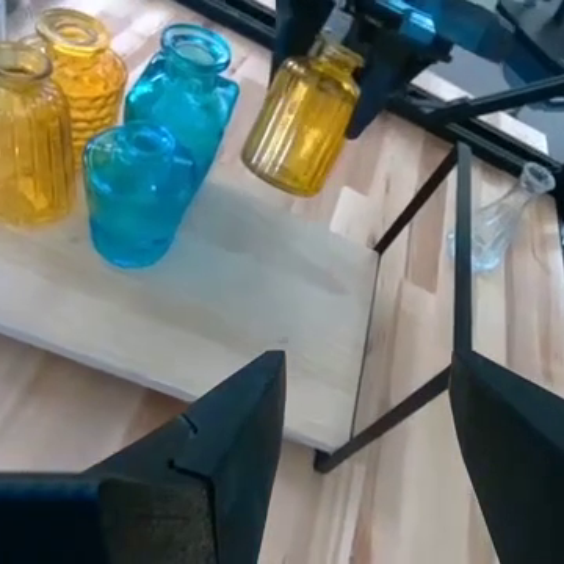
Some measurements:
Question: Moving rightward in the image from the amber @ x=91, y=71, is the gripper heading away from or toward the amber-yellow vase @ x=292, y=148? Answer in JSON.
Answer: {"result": "toward"}

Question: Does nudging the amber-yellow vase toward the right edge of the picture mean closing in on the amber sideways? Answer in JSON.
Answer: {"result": "no"}

